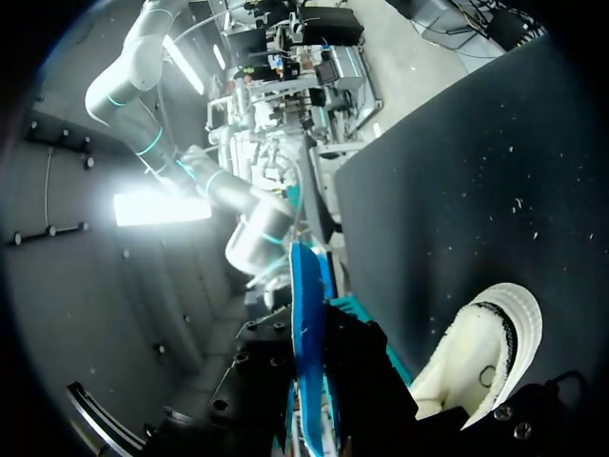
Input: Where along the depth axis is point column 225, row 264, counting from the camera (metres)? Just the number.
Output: 4.853
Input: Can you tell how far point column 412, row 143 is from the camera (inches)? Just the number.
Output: 7.7
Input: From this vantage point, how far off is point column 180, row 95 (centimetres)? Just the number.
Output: 284.0
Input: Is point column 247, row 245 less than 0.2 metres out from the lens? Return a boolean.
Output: False
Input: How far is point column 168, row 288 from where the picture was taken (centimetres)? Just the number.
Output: 252.5
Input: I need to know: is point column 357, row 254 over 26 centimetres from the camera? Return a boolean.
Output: True
